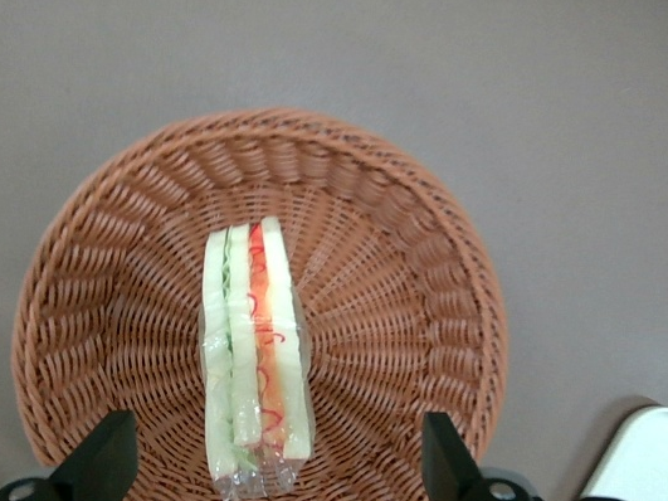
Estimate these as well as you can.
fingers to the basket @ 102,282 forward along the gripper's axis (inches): 6.1
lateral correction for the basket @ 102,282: left
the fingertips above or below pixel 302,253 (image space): below
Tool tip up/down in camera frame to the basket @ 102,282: up
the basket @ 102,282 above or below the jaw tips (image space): above
